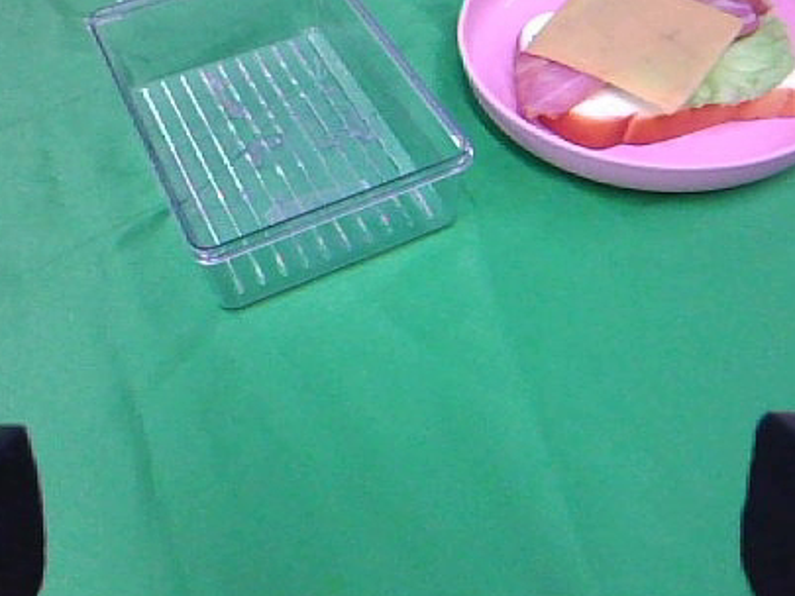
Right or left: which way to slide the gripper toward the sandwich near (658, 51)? right
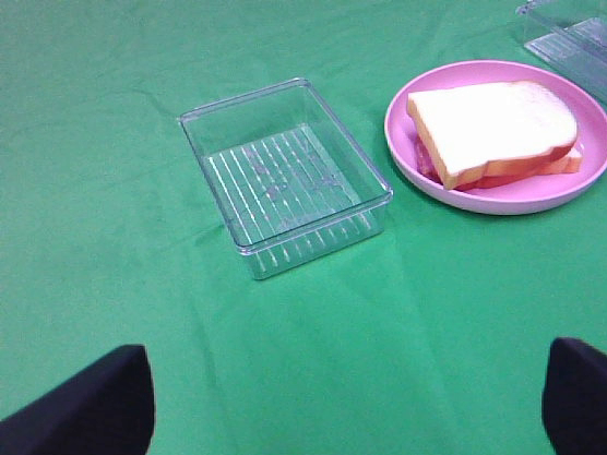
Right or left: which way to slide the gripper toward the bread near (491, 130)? right
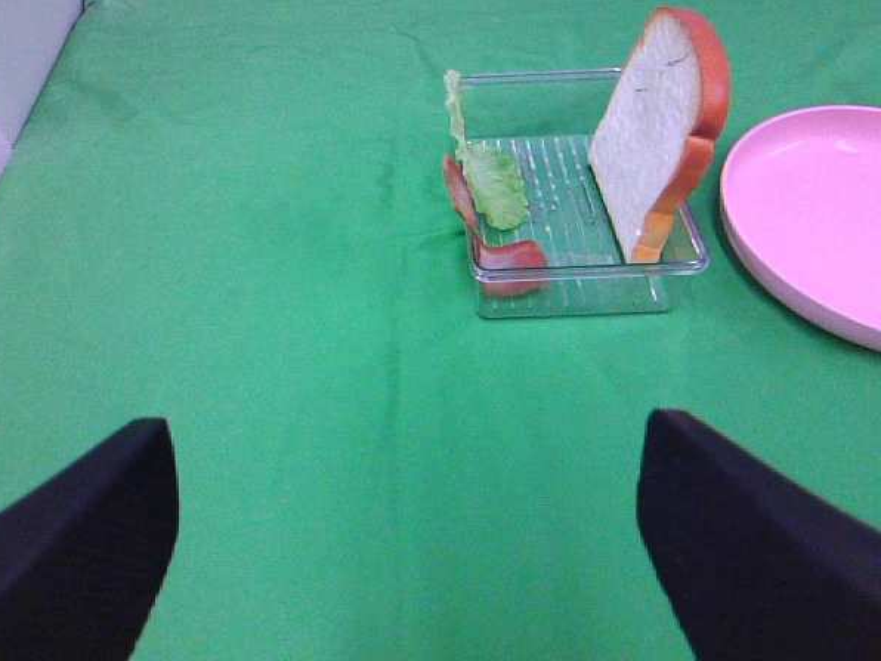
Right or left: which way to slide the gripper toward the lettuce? right
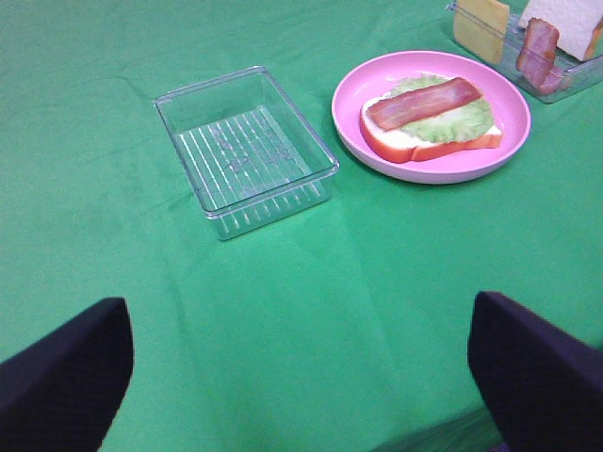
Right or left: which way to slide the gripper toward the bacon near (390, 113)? right
